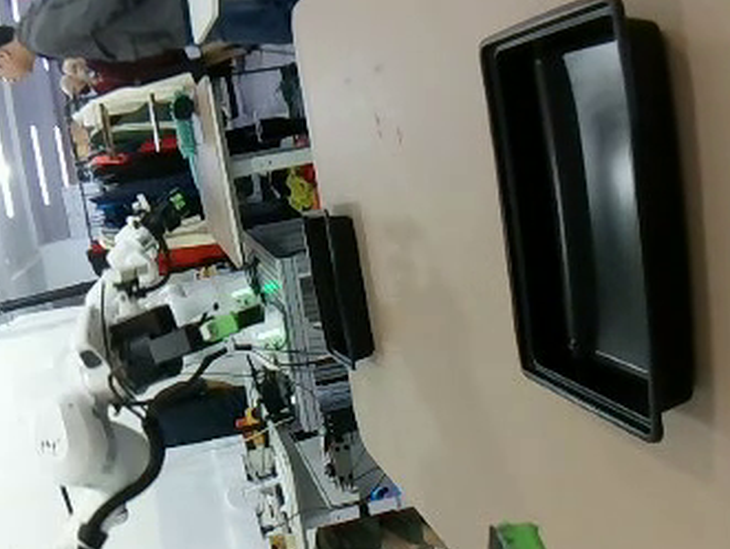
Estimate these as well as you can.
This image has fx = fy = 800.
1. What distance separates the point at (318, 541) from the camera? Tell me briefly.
The camera depth at the point at (318, 541) is 284 centimetres.
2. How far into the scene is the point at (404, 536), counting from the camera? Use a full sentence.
The distance between the lens and the point at (404, 536) is 297 centimetres.
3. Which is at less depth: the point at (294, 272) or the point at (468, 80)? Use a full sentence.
Between the point at (294, 272) and the point at (468, 80), the one that comes first in depth is the point at (468, 80).
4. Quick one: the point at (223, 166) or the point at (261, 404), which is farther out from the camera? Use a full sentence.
When the point at (261, 404) and the point at (223, 166) are compared by camera distance, the farther is the point at (261, 404).
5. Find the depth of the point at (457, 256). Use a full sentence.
The image puts the point at (457, 256) at a depth of 61 centimetres.
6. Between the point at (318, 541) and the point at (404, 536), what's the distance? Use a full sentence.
The Euclidean distance from the point at (318, 541) to the point at (404, 536) measures 36 centimetres.
